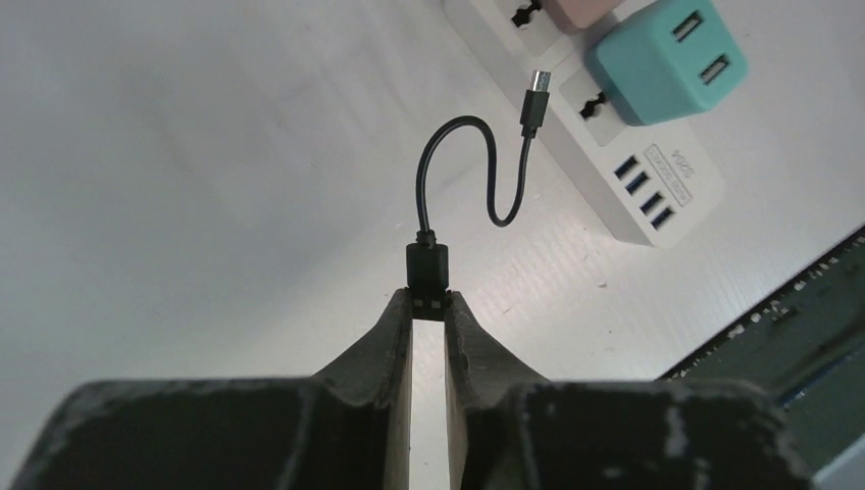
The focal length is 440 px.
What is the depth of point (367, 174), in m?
0.21
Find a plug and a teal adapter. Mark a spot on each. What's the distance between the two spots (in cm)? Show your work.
Plug: pixel (424, 252), depth ≈ 13.8 cm
Teal adapter: pixel (668, 63), depth ≈ 15.1 cm
Gap in the image plane ≈ 10.7 cm
Depth gap = 15.1 - 13.8 = 1.3 cm
Total distance = √(gap in the image plane² + depth gap²) = √(10.7² + 1.3²) = 10.8 cm
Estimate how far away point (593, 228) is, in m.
0.23
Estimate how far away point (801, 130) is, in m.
0.25
